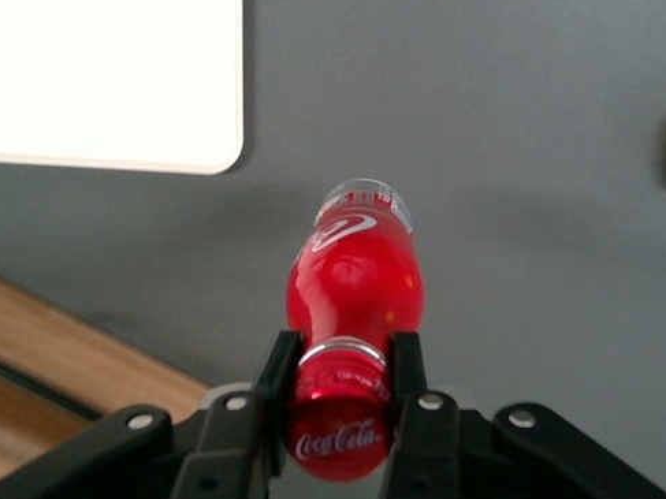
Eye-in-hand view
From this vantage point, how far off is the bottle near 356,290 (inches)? around 6.5 inches
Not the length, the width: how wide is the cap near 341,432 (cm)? around 2.3 centimetres
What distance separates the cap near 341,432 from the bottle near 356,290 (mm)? around 50 millimetres
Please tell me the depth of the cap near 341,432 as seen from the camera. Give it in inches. around 4.8 inches
